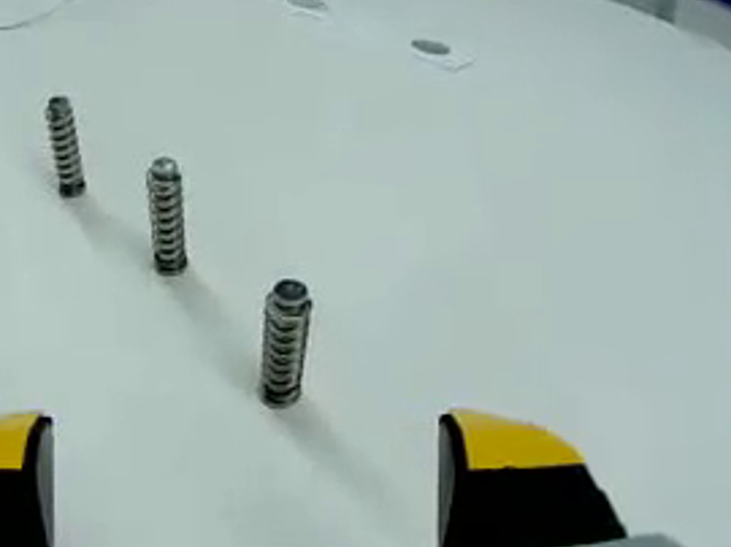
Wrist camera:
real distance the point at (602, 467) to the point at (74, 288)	24.6 centimetres
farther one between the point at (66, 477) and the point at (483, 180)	the point at (483, 180)
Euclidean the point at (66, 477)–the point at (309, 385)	10.1 centimetres
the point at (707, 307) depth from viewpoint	29.6 centimetres
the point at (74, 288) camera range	24.3 centimetres
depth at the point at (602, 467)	21.6 centimetres
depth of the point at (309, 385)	23.0 centimetres
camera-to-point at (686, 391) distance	24.9 centimetres
